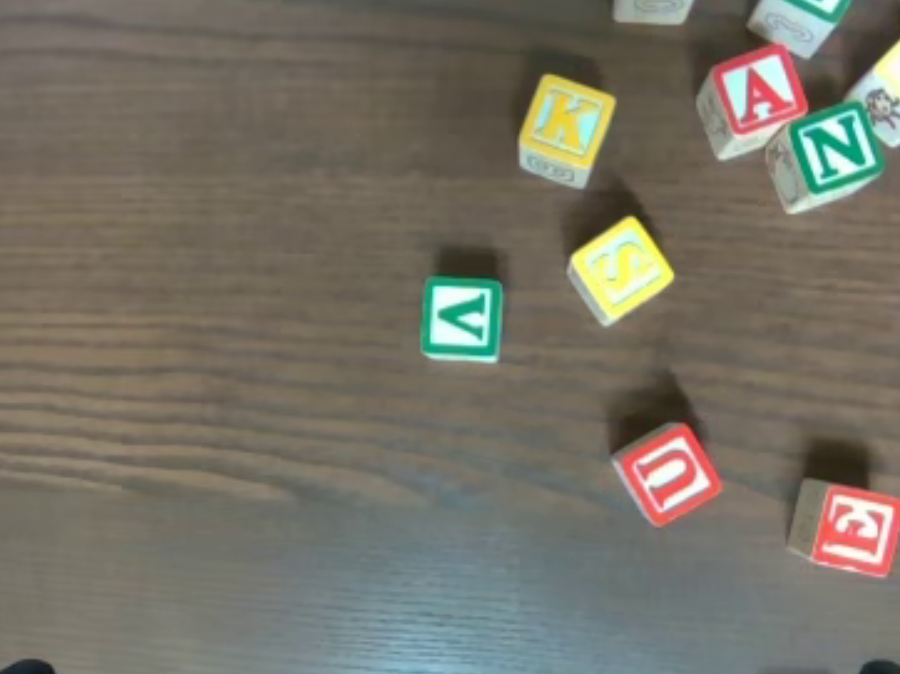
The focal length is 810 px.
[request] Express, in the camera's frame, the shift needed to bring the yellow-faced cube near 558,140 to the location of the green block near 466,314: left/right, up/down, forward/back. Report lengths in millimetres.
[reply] 36 to the left / 67 down / 3 forward
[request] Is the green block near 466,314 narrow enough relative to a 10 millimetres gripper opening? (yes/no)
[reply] no
